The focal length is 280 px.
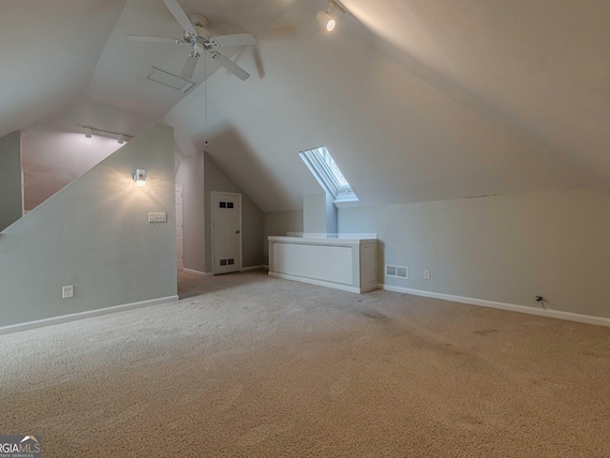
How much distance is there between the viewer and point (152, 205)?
389 centimetres

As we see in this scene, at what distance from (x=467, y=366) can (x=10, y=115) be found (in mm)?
5669

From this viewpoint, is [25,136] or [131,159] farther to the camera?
[25,136]

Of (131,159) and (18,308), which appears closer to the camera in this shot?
(18,308)

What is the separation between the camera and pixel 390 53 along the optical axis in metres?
2.60

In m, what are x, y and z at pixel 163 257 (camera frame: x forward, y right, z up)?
(4.01, -1.99, -0.41)

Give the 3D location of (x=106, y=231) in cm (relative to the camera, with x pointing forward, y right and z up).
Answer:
(356, -245, -3)

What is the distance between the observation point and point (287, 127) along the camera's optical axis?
447cm

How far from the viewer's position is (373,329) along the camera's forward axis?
9.31ft

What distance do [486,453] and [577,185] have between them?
309 centimetres

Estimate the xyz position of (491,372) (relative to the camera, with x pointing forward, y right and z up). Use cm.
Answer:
(194, 135, -104)

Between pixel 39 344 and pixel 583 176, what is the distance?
5.58m

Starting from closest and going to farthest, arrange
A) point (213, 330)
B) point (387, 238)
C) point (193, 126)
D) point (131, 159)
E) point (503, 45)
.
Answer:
point (503, 45), point (213, 330), point (131, 159), point (387, 238), point (193, 126)

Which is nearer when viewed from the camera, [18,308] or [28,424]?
[28,424]

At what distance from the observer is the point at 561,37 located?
42.3 inches

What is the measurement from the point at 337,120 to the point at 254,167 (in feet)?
8.76

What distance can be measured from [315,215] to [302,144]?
4.68 feet

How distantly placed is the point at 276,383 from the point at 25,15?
3.01m

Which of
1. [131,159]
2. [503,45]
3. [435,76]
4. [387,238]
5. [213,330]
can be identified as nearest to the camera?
[503,45]

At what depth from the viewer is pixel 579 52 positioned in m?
1.08

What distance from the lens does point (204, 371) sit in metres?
2.09

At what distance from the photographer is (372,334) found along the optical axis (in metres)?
2.73

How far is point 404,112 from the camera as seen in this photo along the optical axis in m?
3.13
